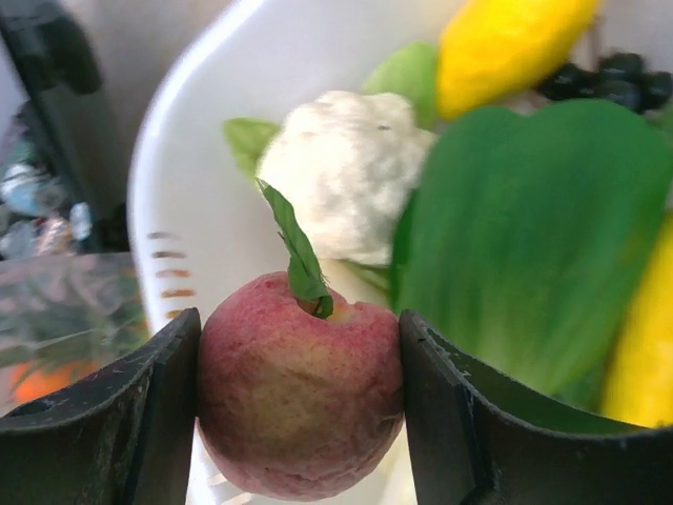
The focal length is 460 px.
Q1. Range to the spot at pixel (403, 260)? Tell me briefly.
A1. 22.0 cm or so.

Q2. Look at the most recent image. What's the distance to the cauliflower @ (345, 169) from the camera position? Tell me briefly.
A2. About 24.9 cm.

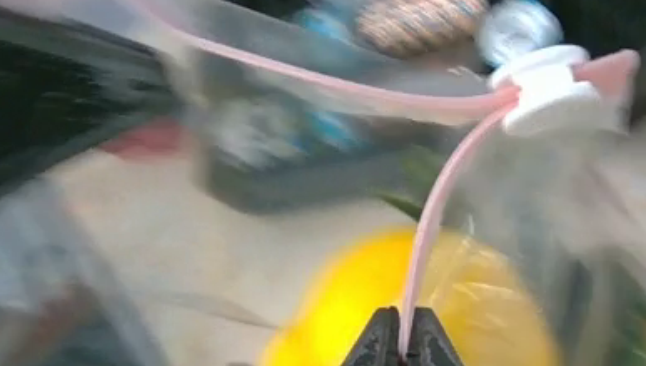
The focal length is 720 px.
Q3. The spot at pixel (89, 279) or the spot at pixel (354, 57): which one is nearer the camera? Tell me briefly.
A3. The spot at pixel (354, 57), it seems.

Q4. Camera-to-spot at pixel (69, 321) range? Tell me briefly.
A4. Approximately 49.5 cm.

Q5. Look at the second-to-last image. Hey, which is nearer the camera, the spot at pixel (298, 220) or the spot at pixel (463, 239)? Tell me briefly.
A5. I'd say the spot at pixel (463, 239).

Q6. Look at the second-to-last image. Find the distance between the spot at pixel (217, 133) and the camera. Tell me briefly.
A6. About 27.7 cm.

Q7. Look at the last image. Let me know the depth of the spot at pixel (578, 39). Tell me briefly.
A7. Approximately 34.9 cm.

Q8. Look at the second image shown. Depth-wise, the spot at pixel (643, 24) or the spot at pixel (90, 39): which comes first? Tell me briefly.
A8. Going with the spot at pixel (90, 39).

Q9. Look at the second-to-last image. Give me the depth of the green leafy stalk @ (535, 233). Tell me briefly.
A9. It's roughly 18.2 cm from the lens.

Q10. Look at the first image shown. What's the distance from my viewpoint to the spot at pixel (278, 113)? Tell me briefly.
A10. The spot at pixel (278, 113) sits about 28.5 cm away.

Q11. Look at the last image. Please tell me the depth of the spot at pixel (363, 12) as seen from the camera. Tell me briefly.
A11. The camera is 40.4 cm from the spot at pixel (363, 12).

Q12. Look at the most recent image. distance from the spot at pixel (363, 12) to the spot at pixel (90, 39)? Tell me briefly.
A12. roughly 26.6 cm

